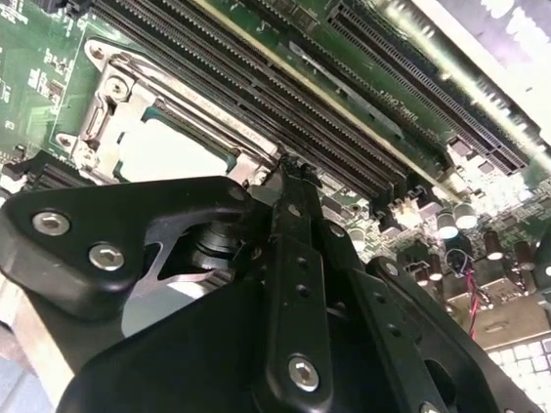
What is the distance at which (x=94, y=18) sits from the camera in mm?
134

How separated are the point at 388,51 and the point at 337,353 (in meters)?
0.089

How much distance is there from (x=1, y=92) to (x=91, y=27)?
0.061 m

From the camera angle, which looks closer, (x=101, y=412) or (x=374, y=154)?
(x=101, y=412)

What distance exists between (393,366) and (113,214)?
6.2 centimetres

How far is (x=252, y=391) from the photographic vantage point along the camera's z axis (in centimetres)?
6.2

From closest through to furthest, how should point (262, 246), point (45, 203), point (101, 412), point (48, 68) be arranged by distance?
point (101, 412) → point (45, 203) → point (262, 246) → point (48, 68)

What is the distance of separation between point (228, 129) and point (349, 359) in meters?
0.106

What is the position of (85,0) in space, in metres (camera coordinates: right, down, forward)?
(-0.061, -0.066, 0.121)

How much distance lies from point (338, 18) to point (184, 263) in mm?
84

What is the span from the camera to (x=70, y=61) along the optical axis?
14.8 cm

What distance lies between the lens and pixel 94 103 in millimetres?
152

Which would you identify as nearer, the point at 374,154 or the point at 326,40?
the point at 326,40

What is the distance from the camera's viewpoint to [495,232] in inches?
6.97

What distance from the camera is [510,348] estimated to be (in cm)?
17.5

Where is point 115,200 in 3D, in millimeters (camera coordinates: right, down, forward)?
(-35, -1, 83)

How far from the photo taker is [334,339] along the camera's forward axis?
82 mm

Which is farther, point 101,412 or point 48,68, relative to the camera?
point 48,68

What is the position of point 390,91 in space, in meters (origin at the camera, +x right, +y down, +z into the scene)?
(0.040, -0.041, 0.137)

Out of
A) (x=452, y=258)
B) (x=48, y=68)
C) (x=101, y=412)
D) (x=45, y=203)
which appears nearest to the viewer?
(x=101, y=412)

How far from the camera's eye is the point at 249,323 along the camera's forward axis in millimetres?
75

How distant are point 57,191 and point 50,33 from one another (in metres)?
0.098

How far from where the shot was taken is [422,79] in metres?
0.122
